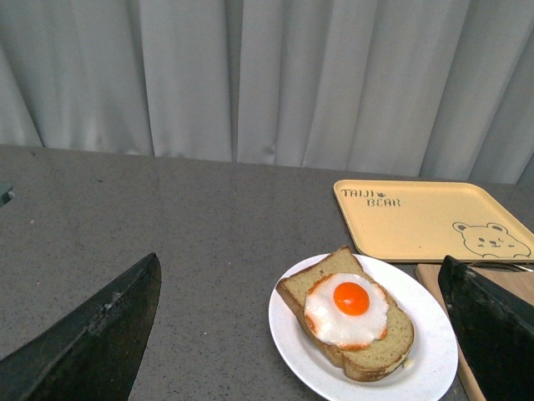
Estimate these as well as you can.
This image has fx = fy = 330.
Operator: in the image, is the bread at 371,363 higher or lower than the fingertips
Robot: lower
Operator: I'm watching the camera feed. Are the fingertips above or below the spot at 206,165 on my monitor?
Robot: below
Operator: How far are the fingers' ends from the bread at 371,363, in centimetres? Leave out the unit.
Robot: 27.5
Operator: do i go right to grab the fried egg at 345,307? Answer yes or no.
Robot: yes
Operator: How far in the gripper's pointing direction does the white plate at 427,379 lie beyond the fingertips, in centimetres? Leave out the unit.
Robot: 11.3
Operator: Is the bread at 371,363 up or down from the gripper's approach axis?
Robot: down
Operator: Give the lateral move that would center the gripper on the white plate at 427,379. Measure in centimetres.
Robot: 14.6 right
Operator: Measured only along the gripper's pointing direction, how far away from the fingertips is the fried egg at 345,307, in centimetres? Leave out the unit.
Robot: 16.3
